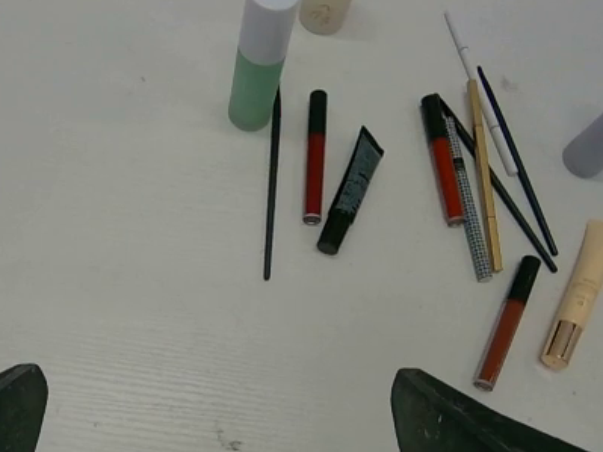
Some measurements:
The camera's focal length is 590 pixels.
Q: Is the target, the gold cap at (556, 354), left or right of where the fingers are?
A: Right.
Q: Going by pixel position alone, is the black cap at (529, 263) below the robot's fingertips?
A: No.
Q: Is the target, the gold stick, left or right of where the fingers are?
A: Right.
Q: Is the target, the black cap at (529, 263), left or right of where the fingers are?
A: Right.
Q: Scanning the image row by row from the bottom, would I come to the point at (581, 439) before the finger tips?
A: Yes.
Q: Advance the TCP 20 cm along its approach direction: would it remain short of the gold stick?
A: Yes.
